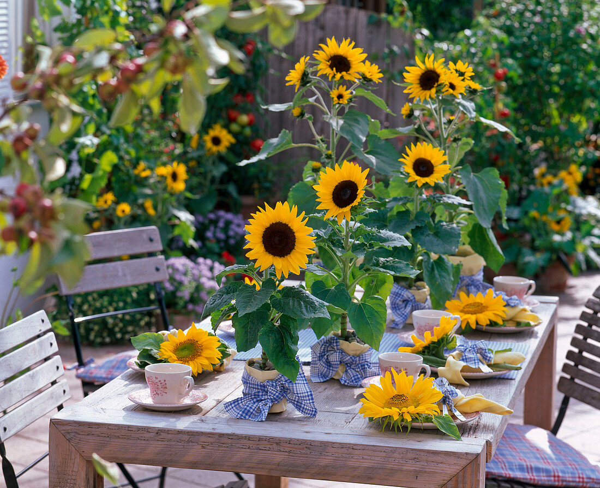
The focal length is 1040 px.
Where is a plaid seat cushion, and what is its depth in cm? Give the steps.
Pixel: (106, 368)
Edges: (79, 379), (137, 355)
Apparent size = √((137 − 79)² + (379 − 355)²) = 63 px
Actual size ≈ 17.9 cm
Depth = focal length × actual size / apparent size = 1040 × 17.9 / 63 = 295.5 cm
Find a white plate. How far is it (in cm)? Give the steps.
Pixel: (167, 408)
Edges: (127, 397), (208, 397)
Apparent size = 208 − 127 = 81 px
Actual size ≈ 15.6 cm
Depth = focal length × actual size / apparent size = 1040 × 15.6 / 81 = 200.3 cm
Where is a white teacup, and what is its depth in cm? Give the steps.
Pixel: (403, 363)
Edges: (379, 359), (430, 369)
Apparent size = √((430 − 379)² + (369 − 359)²) = 52 px
Actual size ≈ 10.3 cm
Depth = focal length × actual size / apparent size = 1040 × 10.3 / 52 = 206.0 cm
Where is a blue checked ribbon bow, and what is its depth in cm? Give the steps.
Pixel: (271, 396)
Edges: (224, 403), (312, 391)
Apparent size = √((312 − 224)² + (403 − 391)²) = 89 px
Actual size ≈ 16.9 cm
Depth = focal length × actual size / apparent size = 1040 × 16.9 / 89 = 197.5 cm
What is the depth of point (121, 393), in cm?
212.2
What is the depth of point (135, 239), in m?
3.400
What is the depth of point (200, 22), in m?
1.230
